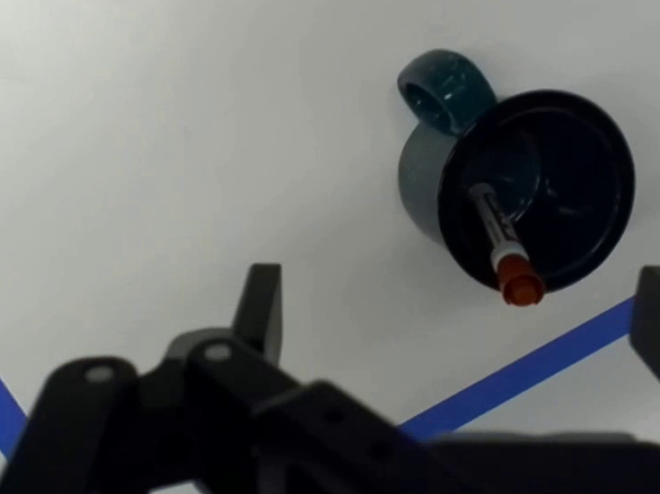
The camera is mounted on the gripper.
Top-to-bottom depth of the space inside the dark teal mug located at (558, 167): 7.8 centimeters
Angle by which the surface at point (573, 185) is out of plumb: 7 degrees
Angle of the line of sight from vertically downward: 18 degrees
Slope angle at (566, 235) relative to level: 84 degrees
